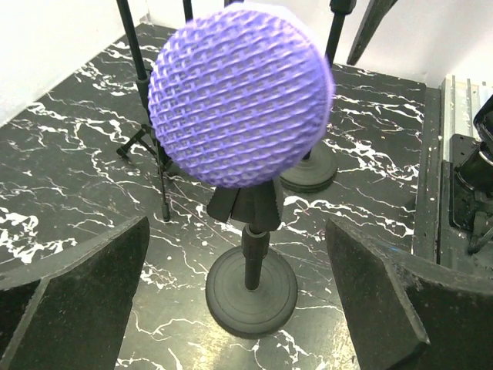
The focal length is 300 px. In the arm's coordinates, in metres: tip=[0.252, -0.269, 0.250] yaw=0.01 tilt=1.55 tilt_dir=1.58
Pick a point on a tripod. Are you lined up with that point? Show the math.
Tripod: at (158, 156)
Spot straight below the gripper: (237, 336)
Error right in the image ~ -0.118 m
Error up in the image ~ 0.230 m
Image right, in the arm's axes = (cos(yaw), sin(yaw)) = (cos(0.01), sin(0.01)) = (1.000, 0.010)
Image up, in the arm's axes = (-sin(yaw), cos(yaw)) = (-0.010, 1.000)
Move = error right * image right + error up * image up = -0.118 * (1.000, 0.010) + 0.230 * (-0.010, 1.000) = (-0.120, 0.229) m
Goal = tip + move = (0.252, -0.269) + (-0.120, 0.229) = (0.132, -0.040) m
Length of the move = sqrt((-0.120)**2 + 0.229**2) = 0.259 m
Lined up (within 0.02 m)? 0.259 >= 0.02, so no
